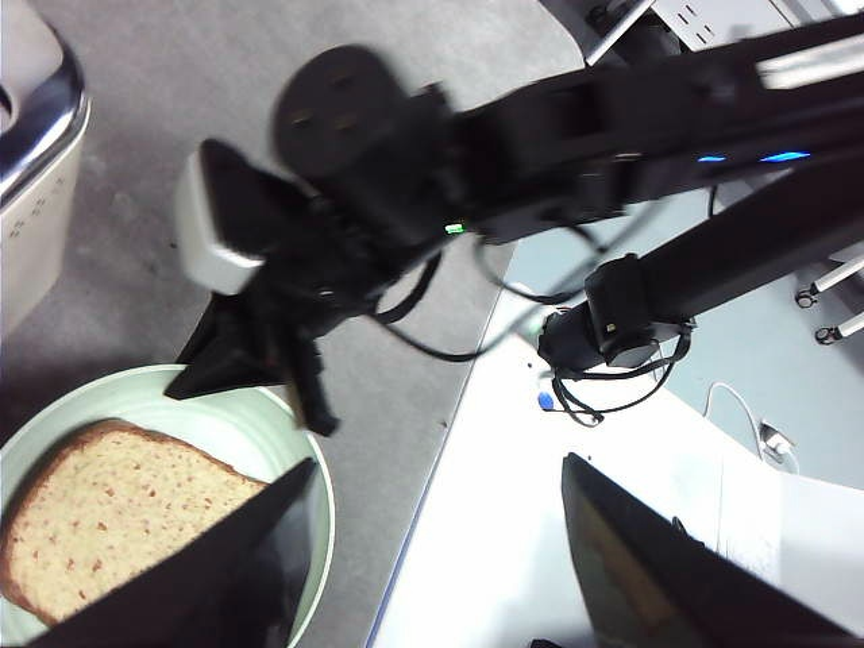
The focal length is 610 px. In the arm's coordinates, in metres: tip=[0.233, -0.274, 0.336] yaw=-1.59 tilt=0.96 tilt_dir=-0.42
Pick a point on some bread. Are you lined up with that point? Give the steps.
Bread: at (127, 493)
Spot straight below the gripper: (187, 599)
Gap right in the picture ≈ -0.046 m
Gap up in the picture ≈ 0.053 m
Picture right, in the arm's axes = (cos(yaw), sin(yaw)) = (cos(-1.59), sin(-1.59)) = (-0.019, -1.000)
Picture up, in the arm's axes = (-sin(yaw), cos(yaw)) = (1.000, -0.019)
Move = gap right × picture right + gap up × picture up = -0.046 × (-0.019, -1.000) + 0.053 × (1.000, -0.019) = (0.054, 0.045) m
Goal = tip + move = (0.233, -0.274) + (0.054, 0.045) = (0.287, -0.229) m
Distance to move = √(0.054² + 0.045²) = 0.070 m
Lined up (within 0.02 m)? 0.070 ≥ 0.02, so no
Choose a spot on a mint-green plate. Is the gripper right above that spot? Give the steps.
Mint-green plate: at (240, 425)
Spot straight below the gripper: (187, 599)
Gap right in the picture ≈ 0.013 m
Gap up in the picture ≈ 0.108 m
Picture right, in the arm's axes = (cos(yaw), sin(yaw)) = (cos(-1.59), sin(-1.59)) = (-0.019, -1.000)
Picture up, in the arm's axes = (-sin(yaw), cos(yaw)) = (1.000, -0.019)
Move = gap right × picture right + gap up × picture up = 0.013 × (-0.019, -1.000) + 0.108 × (1.000, -0.019) = (0.108, -0.015) m
Goal = tip + move = (0.233, -0.274) + (0.108, -0.015) = (0.341, -0.289) m
Distance to move = √(0.108² + (-0.015)²) = 0.109 m
Lined up (within 0.02 m)? 0.109 ≥ 0.02, so no
